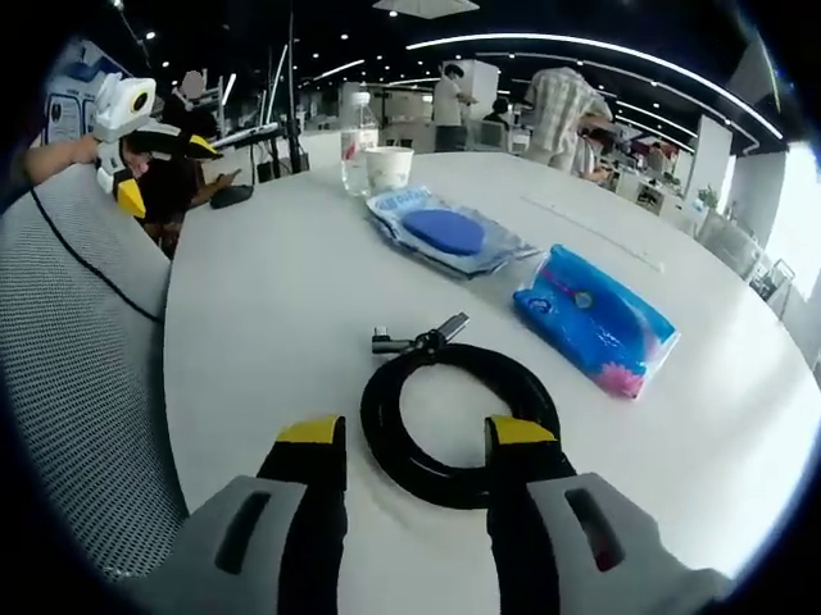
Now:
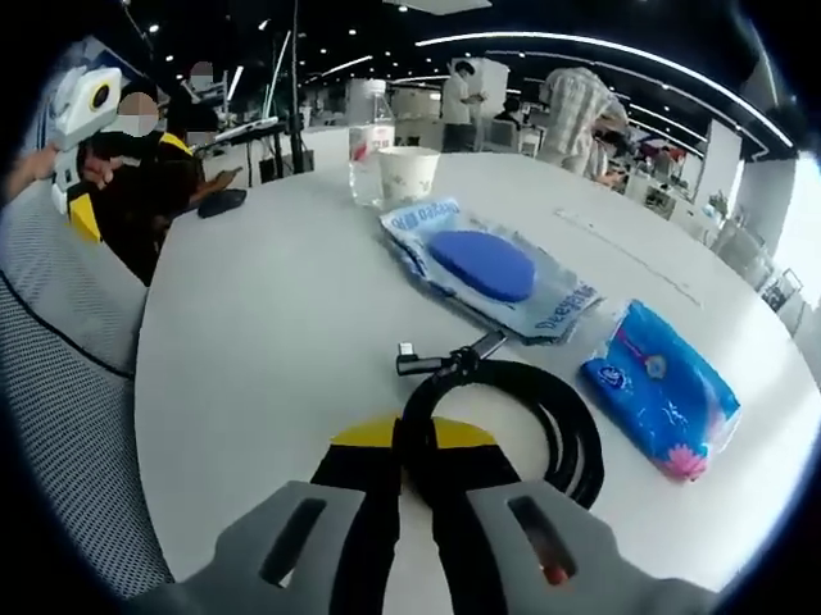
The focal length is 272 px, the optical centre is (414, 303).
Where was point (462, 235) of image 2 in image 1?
[430, 212]
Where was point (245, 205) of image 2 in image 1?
[253, 198]
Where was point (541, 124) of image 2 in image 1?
[530, 124]
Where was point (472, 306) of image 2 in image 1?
[429, 256]
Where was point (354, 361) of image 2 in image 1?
[341, 291]
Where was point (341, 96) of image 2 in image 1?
[334, 100]
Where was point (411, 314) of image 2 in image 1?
[384, 264]
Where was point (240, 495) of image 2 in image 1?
[249, 377]
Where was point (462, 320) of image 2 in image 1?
[422, 267]
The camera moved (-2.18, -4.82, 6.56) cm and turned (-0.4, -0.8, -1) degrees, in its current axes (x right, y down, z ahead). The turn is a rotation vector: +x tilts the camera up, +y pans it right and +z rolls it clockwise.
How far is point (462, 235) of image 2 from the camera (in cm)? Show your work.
Match in image 1: (430, 212)
Lens distortion: small
Without the rotation = (430, 212) rotated by (0.4, 0.8, 1) degrees = (435, 210)
Disparity in x = 435 - 462 = -27 px
Pixels from centre = 435 - 414 = 21 px
Depth = (focal length · move right - pixels from centre · move ahead) / disparity = (272 · (-2.18) - 21 · 6.56) / (-27) = (-592.96 - 137.76) / (-27) = -730.72 / (-27) = 27.1 cm
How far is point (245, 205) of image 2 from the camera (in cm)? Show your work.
Match in image 1: (253, 198)
Lens distortion: too large to triangulate
Estimated depth ≈ 37.8 cm
